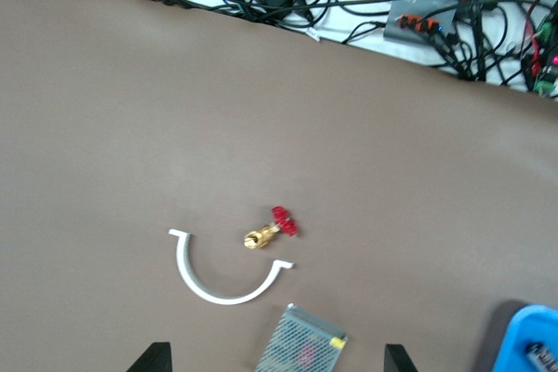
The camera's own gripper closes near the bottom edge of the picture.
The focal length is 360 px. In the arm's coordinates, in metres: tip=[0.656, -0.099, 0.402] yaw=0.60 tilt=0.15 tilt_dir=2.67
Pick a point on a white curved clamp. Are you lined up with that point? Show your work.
White curved clamp: pixel (189, 278)
Spot straight below the gripper: (313, 277)
Offset right in the image ≈ -0.194 m
Offset up in the image ≈ 0.002 m
Image right, in the arm's axes = (cos(yaw), sin(yaw)) = (cos(0.60), sin(0.60)) = (0.825, 0.565)
Image up, in the arm's axes = (-sin(yaw), cos(yaw)) = (-0.565, 0.825)
Move = offset right × image right + offset up × image up = -0.194 × (0.825, 0.565) + 0.002 × (-0.565, 0.825) = (-0.161, -0.108) m
Goal = tip + move = (0.656, -0.099) + (-0.161, -0.108) = (0.495, -0.207) m
Length of the move = √((-0.161)² + (-0.108)²) = 0.194 m
Lined up (within 0.02 m)? 0.194 ≥ 0.02, so no
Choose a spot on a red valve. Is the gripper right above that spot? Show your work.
Red valve: pixel (285, 223)
Spot straight below the gripper: (313, 277)
Offset right in the image ≈ -0.038 m
Offset up in the image ≈ 0.083 m
Image right, in the arm's axes = (cos(yaw), sin(yaw)) = (cos(0.60), sin(0.60)) = (0.825, 0.565)
Image up, in the arm's axes = (-sin(yaw), cos(yaw)) = (-0.565, 0.825)
Move = offset right × image right + offset up × image up = -0.038 × (0.825, 0.565) + 0.083 × (-0.565, 0.825) = (-0.078, 0.047) m
Goal = tip + move = (0.656, -0.099) + (-0.078, 0.047) = (0.578, -0.052) m
Length of the move = √((-0.078)² + 0.047²) = 0.091 m
Lined up (within 0.02 m)? 0.091 ≥ 0.02, so no
